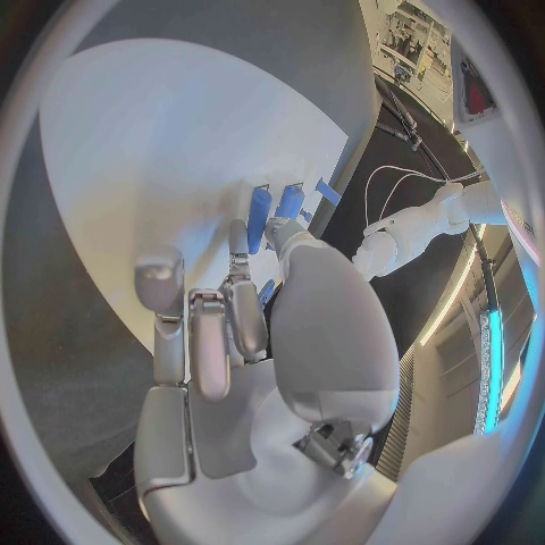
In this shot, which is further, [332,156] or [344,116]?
[332,156]

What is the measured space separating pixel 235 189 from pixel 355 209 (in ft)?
2.445

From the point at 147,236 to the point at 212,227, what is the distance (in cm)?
5.1

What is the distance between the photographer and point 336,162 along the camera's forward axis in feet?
0.888

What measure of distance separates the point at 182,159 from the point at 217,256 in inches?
3.21

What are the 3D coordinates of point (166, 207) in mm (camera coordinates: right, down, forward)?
(-56, -29, 72)

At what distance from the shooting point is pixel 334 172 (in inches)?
11.75

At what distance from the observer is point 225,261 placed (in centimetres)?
15.6

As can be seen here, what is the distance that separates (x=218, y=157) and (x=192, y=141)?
0.021 m

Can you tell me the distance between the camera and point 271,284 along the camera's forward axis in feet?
1.161

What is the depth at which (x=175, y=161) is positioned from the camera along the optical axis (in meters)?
0.062

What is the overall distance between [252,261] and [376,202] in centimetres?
68.3

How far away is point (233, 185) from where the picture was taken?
4.12 inches

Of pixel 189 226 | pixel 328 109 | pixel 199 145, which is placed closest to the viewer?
pixel 199 145

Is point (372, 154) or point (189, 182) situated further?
point (372, 154)

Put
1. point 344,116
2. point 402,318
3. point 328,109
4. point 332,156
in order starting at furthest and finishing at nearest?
point 402,318 > point 332,156 > point 344,116 > point 328,109

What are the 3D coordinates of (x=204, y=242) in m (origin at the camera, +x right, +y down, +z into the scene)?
(-0.049, -0.019, 0.114)

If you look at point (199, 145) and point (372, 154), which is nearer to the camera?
point (199, 145)

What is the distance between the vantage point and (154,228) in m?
0.072

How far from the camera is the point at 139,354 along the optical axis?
0.115 m

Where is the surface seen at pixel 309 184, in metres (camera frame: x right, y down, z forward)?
(0.066, -0.109, 0.218)

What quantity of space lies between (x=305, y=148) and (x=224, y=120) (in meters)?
0.118

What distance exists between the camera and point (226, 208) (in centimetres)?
11.3
